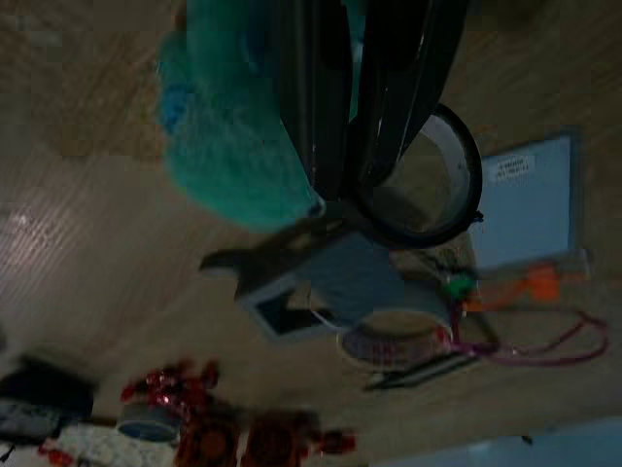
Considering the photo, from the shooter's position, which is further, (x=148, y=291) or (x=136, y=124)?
(x=148, y=291)

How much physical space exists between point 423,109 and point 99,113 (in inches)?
7.37

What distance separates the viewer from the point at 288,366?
0.416m

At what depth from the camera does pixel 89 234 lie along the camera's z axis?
0.276 m

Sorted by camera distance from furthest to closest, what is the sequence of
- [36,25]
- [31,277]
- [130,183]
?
[31,277]
[130,183]
[36,25]

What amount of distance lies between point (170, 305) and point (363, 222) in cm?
29.2

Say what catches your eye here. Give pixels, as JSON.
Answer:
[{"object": "ring", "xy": [428, 179]}, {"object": "teal fob", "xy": [228, 146]}]

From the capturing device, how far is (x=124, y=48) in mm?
171

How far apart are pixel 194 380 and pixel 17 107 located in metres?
0.356

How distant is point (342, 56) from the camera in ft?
0.205

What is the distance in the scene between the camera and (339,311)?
0.257 m

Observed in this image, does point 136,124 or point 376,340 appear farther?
point 376,340

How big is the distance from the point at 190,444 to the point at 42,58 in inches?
17.78

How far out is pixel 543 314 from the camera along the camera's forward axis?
12.27 inches

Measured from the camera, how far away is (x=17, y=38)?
0.175m

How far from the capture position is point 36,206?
0.259 m

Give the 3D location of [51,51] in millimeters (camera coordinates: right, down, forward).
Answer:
(-122, -88, 178)

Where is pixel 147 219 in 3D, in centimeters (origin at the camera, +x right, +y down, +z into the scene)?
(-11.0, -1.4, 25.7)
